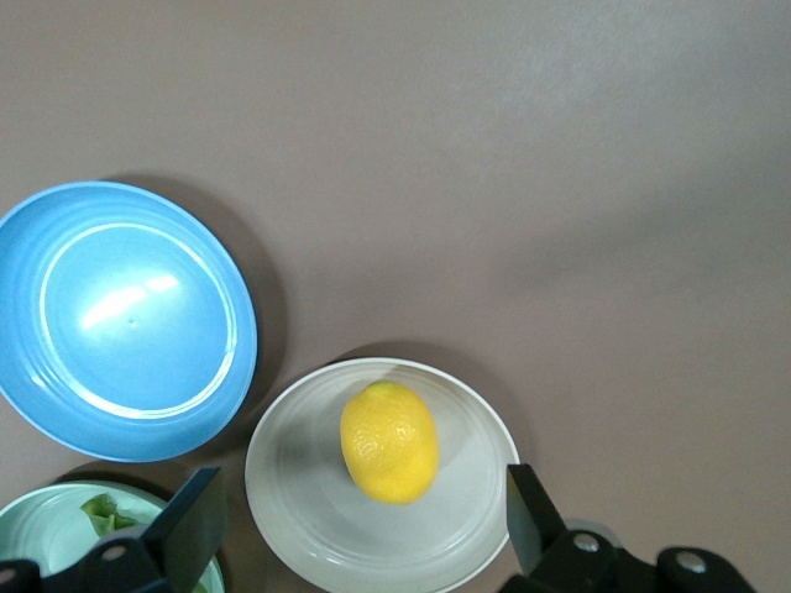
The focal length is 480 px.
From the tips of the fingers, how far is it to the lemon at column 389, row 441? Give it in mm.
~144 mm.

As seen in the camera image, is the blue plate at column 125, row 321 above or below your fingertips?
Above.

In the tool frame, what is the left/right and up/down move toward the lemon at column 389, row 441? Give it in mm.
7 mm to the right / 48 mm down.

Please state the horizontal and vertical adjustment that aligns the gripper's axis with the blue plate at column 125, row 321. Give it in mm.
186 mm to the left / 21 mm up.

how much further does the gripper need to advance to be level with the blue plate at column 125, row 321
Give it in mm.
~187 mm.

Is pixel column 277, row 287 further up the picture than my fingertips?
Yes.

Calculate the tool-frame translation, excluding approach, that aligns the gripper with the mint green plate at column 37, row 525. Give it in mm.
271 mm to the left / 142 mm down.

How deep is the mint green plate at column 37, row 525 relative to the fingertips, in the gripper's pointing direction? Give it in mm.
~196 mm.

